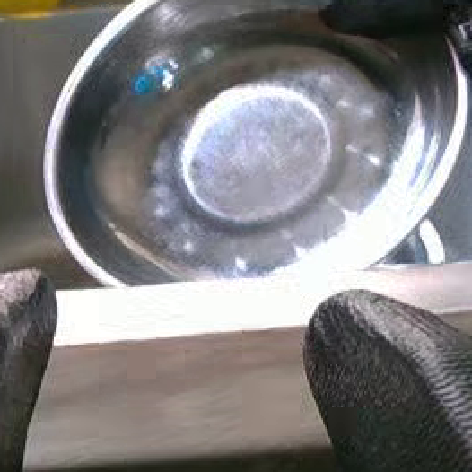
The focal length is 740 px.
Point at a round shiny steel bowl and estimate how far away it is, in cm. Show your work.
Pixel: (232, 137)
Edges: (51, 122), (467, 99)
Size in pixels = √((467 - 51)² + (122 - 99)²) = 417 px
Physical size ≈ 14.8 cm
Depth = focal length · physical size / size in pixels = 740 · 14.8 / 417 = 26.3 cm
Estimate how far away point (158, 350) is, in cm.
16.4
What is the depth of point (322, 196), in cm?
26.5
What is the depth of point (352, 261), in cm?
24.5
